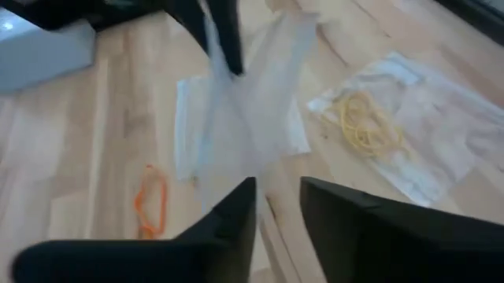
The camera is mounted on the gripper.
the flat bag located at (x=417, y=137) forward offset from the jaw tips along the tool axis: 156 mm
